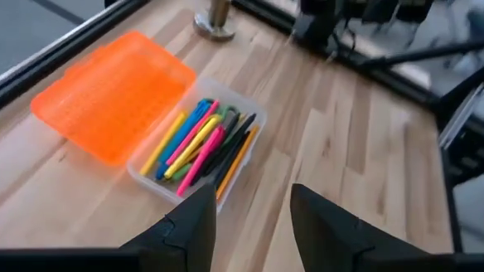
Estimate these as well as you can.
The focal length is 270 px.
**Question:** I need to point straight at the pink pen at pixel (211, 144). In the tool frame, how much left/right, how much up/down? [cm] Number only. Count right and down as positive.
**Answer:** -4.3, 7.1

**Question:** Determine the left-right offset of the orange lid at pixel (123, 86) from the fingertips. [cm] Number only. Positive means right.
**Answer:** -18.5

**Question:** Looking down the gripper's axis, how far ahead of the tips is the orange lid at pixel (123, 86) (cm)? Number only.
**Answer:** 33.8

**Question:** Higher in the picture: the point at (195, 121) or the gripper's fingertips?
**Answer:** the point at (195, 121)

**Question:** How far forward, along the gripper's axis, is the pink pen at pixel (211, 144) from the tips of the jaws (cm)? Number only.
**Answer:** 28.2

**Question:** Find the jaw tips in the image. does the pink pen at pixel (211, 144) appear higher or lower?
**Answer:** higher

